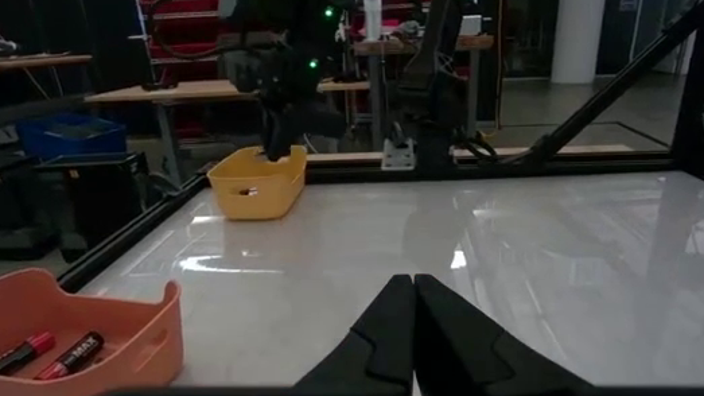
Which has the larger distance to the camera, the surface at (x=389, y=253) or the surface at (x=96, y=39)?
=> The farther one is the surface at (x=96, y=39).
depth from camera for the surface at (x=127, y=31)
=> Maybe 372cm.
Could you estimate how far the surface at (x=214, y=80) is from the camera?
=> Around 354cm.
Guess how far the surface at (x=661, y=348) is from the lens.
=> The camera is 29cm from the surface at (x=661, y=348).
